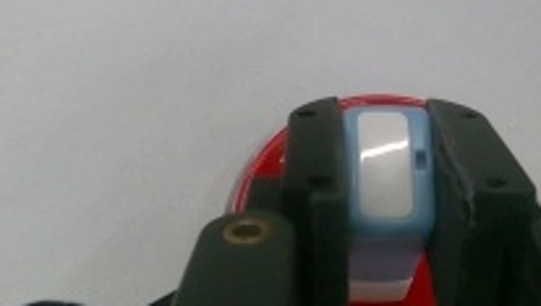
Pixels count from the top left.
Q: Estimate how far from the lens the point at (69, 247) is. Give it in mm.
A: about 151mm
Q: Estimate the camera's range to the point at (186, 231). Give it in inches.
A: about 5.9in
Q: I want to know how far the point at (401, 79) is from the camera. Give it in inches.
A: about 6.7in
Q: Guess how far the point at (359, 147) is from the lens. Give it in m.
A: about 0.104m
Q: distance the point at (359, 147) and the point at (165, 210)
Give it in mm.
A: about 69mm
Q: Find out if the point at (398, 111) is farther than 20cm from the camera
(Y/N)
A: N
